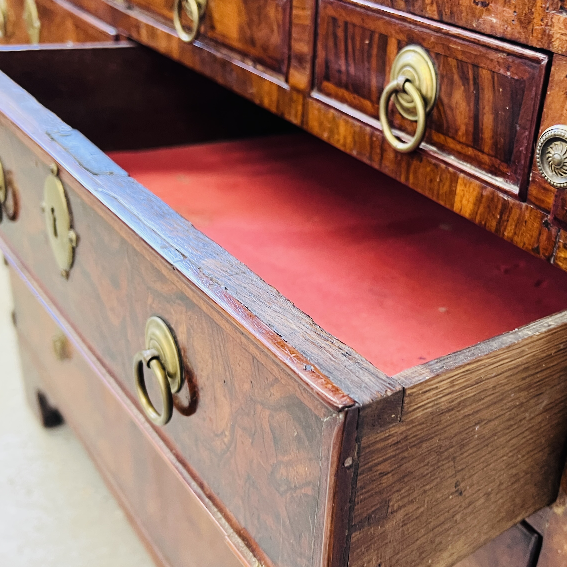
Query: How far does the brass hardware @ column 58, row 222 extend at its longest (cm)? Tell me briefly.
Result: 8.0 cm.
